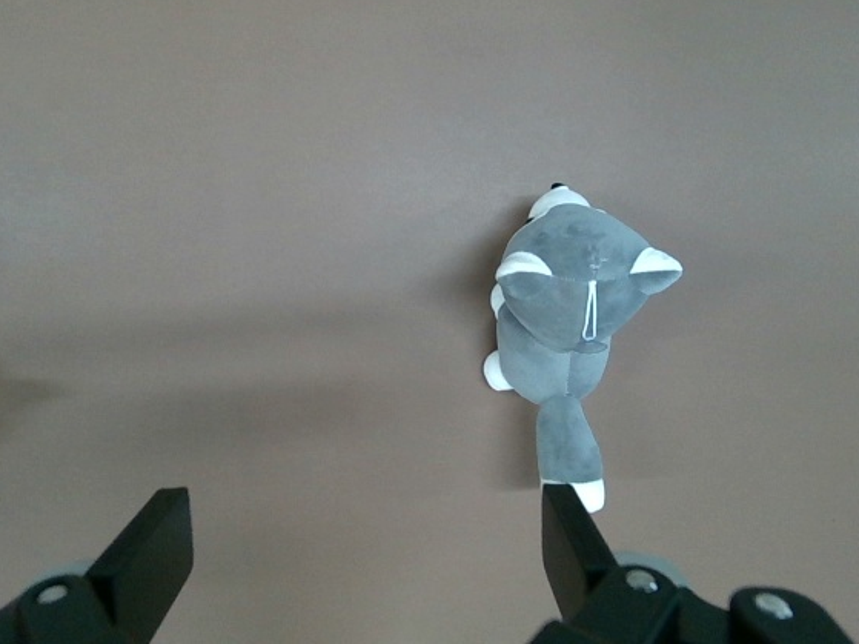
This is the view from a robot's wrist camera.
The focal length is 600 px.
How far do you have to raise or lower the gripper, in its own frame, to point straight at the toy at 575,275 (inches)? Round it.

The toy at 575,275 is 1 in up.

What advance is still needed to bring the fingertips level with the toy at 575,275 (inches)? Round it.

Approximately 11 in.

Tell me the sideways offset of the toy at 575,275 relative to the end effector. Report lengths in inches. Round it.

It comes to 5 in right.

